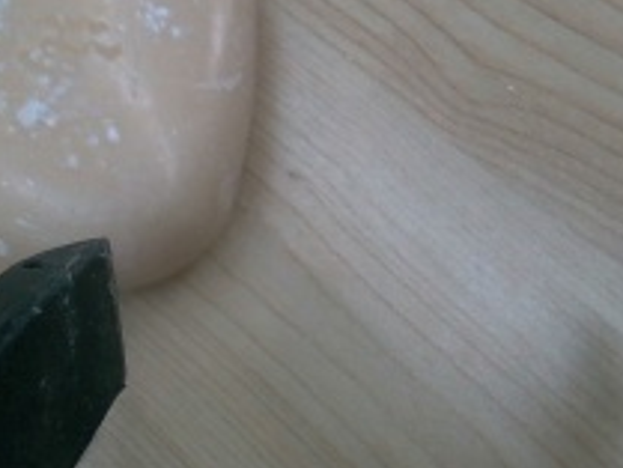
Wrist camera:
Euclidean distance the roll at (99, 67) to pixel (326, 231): 5.0 cm
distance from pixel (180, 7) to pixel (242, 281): 5.1 cm
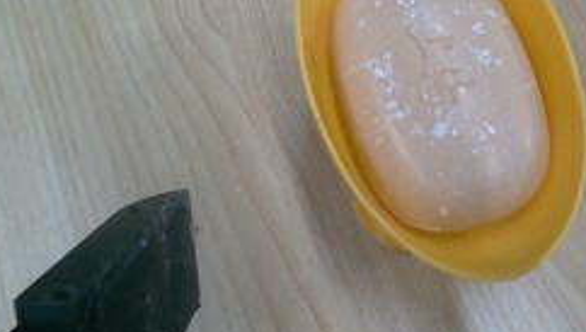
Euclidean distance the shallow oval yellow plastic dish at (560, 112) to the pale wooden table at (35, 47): 20.2 cm
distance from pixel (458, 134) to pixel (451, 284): 6.3 cm
